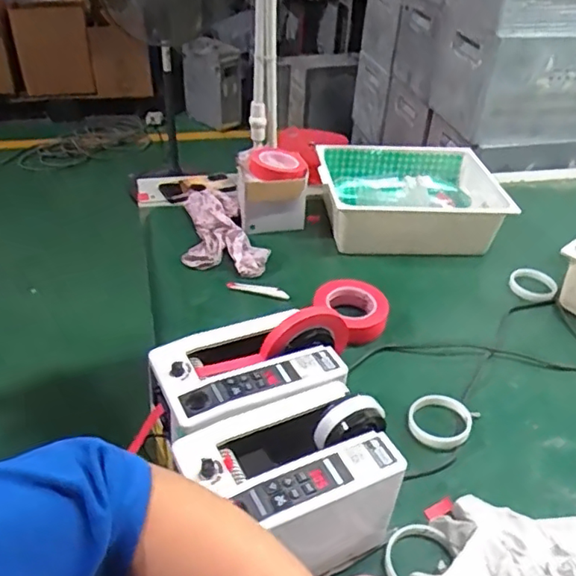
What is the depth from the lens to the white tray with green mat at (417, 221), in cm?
121.0
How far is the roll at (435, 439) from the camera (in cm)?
79.6
